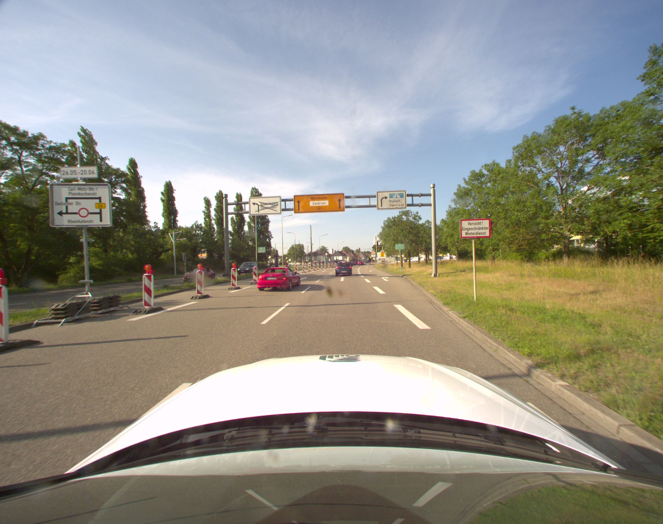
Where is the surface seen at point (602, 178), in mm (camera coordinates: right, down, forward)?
(13763, -4162, 12829)

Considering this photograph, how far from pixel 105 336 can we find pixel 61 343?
625 mm

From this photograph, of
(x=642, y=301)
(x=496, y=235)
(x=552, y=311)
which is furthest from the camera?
(x=496, y=235)

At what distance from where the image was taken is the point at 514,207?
17.3 meters

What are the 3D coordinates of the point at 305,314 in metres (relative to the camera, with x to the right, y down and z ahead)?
(-0.89, 1.54, 7.18)

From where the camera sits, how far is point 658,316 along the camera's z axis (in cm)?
595

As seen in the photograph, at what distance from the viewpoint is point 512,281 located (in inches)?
520

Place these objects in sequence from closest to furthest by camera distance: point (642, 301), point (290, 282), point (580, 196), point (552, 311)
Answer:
1. point (552, 311)
2. point (642, 301)
3. point (290, 282)
4. point (580, 196)

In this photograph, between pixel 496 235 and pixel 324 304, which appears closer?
pixel 324 304

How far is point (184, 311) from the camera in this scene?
310 inches

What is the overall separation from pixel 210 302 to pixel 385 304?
671cm

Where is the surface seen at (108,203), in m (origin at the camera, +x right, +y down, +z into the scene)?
(-6.82, -1.69, 7.44)

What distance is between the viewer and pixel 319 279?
2017 cm

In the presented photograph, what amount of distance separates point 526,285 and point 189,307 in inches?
556

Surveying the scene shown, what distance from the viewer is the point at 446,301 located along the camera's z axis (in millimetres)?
8385

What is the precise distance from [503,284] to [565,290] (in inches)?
84.5

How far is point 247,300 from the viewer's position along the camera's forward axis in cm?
983

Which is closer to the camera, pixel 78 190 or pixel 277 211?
pixel 78 190

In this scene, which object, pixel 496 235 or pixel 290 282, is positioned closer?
pixel 290 282

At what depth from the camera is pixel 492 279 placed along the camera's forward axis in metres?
14.7

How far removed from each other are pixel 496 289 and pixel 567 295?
228 cm

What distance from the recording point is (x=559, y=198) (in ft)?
50.3

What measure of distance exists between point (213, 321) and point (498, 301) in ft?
25.4
